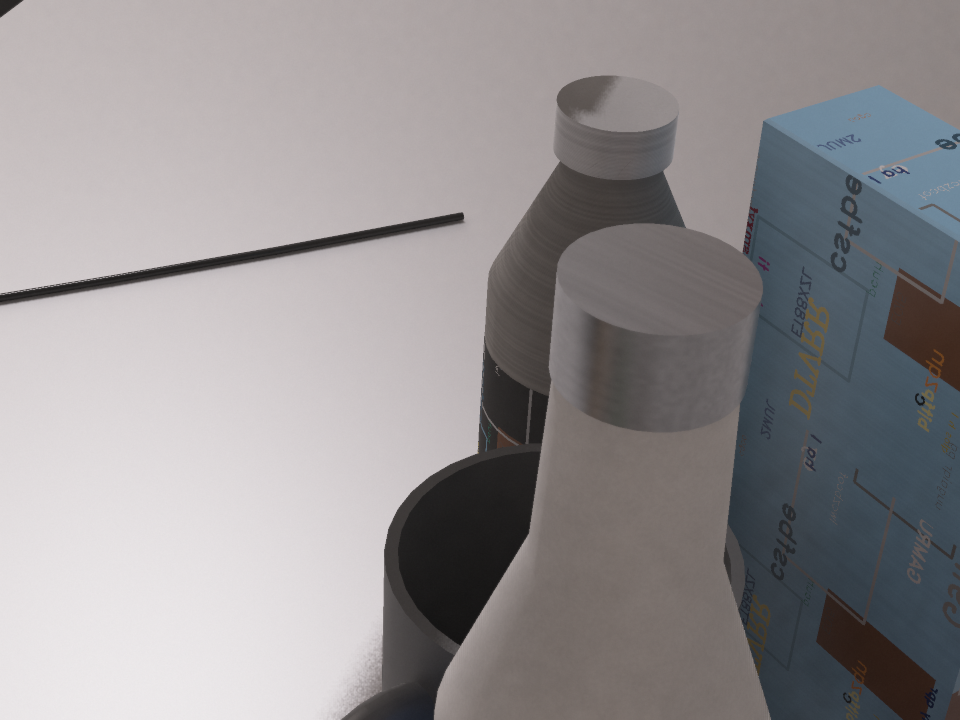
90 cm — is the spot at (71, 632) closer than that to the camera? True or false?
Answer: true
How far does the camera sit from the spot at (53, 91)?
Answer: I'd say 78.4 cm.
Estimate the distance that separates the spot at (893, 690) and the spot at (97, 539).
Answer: Just about 25.3 cm.
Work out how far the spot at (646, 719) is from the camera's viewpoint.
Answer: The depth is 27.3 cm.
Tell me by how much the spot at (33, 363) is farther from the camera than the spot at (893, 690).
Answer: Estimated 19.4 cm.
